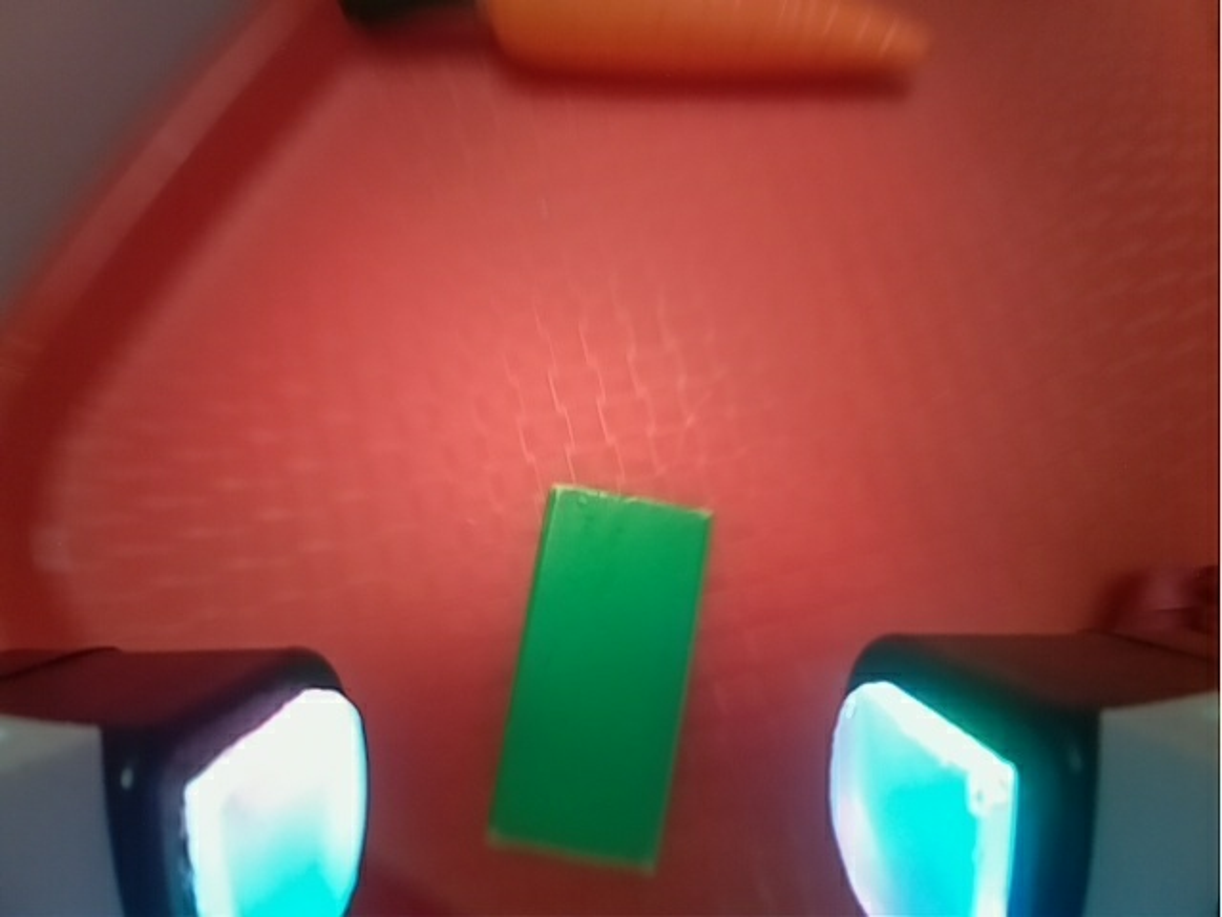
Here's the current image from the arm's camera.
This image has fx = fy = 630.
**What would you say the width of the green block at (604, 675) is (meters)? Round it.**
0.03

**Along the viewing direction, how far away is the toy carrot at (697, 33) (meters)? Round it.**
0.13

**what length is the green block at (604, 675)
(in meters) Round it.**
0.06

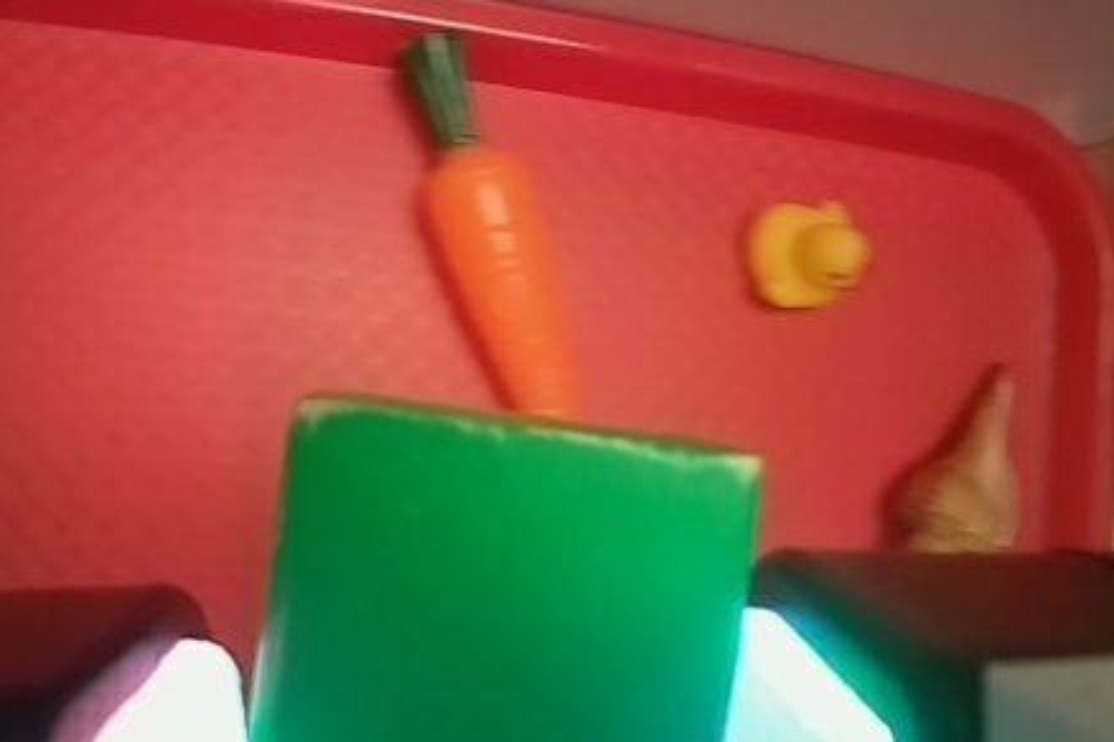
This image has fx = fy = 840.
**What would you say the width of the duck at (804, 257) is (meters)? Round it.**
0.04

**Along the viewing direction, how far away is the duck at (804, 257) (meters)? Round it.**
0.25

